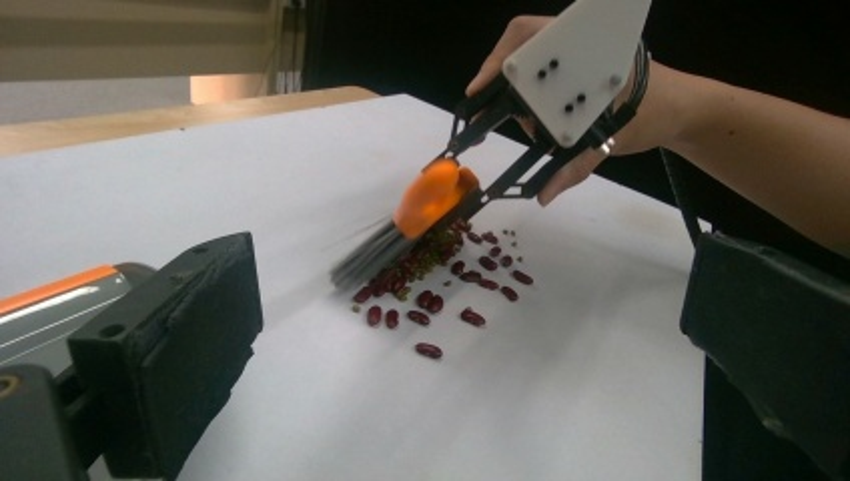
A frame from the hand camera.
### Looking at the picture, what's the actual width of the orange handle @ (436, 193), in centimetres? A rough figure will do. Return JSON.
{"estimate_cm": 3}

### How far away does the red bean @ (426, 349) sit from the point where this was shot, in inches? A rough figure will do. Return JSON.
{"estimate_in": 10}

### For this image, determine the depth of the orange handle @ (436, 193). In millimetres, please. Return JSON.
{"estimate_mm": 269}

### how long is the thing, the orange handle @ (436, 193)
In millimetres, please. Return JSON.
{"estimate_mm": 54}

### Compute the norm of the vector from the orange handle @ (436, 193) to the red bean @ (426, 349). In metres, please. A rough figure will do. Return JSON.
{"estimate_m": 0.09}

